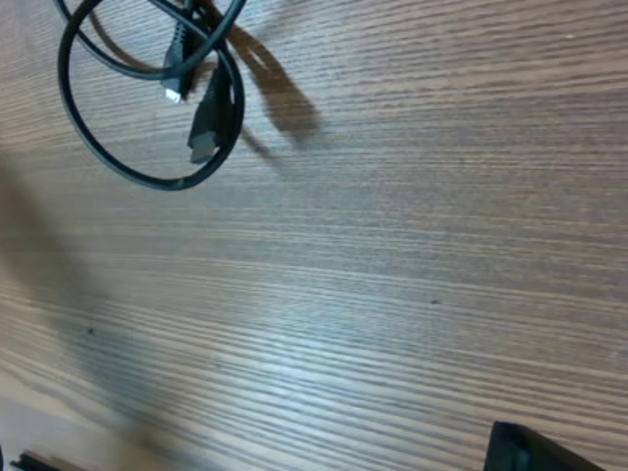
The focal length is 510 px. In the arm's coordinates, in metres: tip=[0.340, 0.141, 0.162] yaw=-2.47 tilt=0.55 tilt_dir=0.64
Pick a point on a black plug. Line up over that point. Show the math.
Black plug: at (213, 117)
Spot straight below the gripper: (452, 208)
Gap right in the picture ~ -0.104 m
Gap up in the picture ~ 0.035 m
Picture right, in the arm's axes = (cos(yaw), sin(yaw)) = (cos(-2.47), sin(-2.47)) = (-0.783, -0.622)
Picture up, in the arm's axes = (-sin(yaw), cos(yaw)) = (0.622, -0.783)
Move = gap right * picture right + gap up * picture up = -0.104 * (-0.783, -0.622) + 0.035 * (0.622, -0.783) = (0.103, 0.037) m
New position = tip + move = (0.340, 0.141) + (0.103, 0.037) = (0.443, 0.178) m
Length of the move = sqrt(0.103**2 + 0.037**2) = 0.109 m
Lined up before moving (within 0.02 m)? 0.109 >= 0.02, so no
